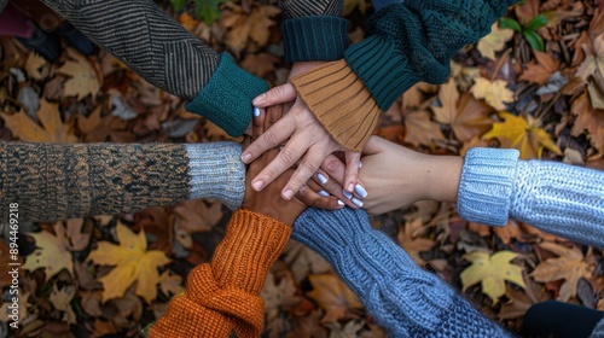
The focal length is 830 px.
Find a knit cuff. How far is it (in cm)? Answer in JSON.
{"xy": [340, 103], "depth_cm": 88.1}
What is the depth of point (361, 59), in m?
0.882
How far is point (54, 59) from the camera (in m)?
1.120
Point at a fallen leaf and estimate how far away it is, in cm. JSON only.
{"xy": [128, 264], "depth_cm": 110.1}
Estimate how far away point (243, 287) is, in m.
0.849
